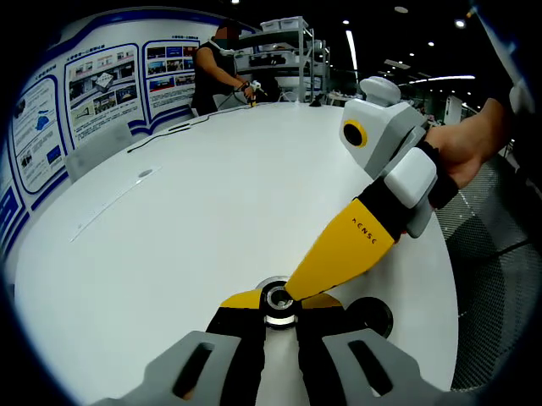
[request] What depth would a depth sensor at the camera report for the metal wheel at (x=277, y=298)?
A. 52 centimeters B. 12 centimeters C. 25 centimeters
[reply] B
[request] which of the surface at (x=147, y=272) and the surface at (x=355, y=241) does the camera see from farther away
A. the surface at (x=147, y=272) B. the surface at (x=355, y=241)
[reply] A
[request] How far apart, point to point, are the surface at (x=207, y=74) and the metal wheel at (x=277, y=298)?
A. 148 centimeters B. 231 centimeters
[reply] A
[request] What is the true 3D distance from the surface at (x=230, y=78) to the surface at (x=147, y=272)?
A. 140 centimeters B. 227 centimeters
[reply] A
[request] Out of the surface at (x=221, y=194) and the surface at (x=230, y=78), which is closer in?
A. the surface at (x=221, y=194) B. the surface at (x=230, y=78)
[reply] A
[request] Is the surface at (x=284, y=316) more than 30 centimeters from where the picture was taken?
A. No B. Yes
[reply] A
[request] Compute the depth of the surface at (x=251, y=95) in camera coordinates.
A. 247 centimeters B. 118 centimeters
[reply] B
